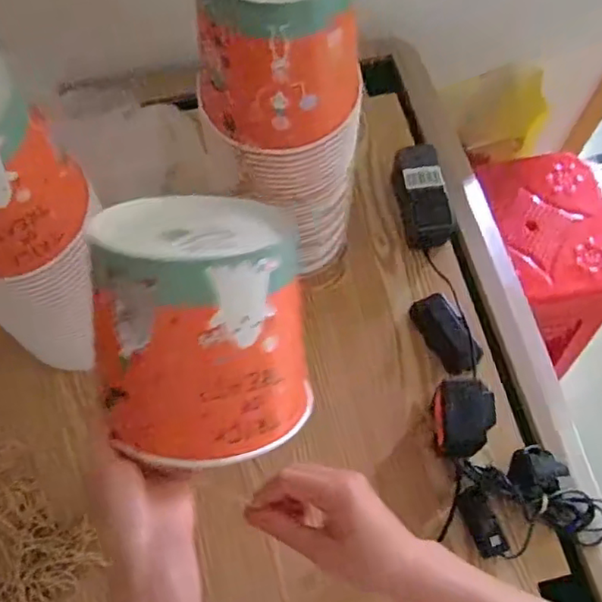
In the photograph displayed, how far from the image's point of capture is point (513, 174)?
111.7cm

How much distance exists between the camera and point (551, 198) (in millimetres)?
1083

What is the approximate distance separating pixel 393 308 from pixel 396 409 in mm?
147

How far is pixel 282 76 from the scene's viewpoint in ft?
1.744

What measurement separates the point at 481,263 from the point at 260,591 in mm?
511

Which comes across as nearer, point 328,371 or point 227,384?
point 227,384

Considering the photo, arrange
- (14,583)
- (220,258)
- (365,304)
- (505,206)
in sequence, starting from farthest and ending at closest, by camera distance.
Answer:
(505,206) → (365,304) → (14,583) → (220,258)

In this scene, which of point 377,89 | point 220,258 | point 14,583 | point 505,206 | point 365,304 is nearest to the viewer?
point 220,258

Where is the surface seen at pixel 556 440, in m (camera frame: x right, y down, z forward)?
(0.313, 0.172, 0.700)

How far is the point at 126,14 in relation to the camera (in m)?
0.872

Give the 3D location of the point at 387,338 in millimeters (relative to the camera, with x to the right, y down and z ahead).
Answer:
(110, 51, 751)

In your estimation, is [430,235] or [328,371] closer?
[328,371]

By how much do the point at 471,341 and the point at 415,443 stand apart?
0.153 metres

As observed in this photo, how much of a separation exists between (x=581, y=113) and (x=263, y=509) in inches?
49.82

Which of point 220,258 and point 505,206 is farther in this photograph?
point 505,206

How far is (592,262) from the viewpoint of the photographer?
1.006 metres

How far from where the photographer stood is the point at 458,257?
808 millimetres

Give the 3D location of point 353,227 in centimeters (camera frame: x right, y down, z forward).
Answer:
(7.2, -9.4, 84.3)

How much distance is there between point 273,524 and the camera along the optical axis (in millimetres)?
381

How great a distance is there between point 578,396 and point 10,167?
1.728m

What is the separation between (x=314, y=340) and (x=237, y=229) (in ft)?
1.197

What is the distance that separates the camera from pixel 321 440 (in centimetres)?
67.4

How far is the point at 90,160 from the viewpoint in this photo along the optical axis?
0.847 meters
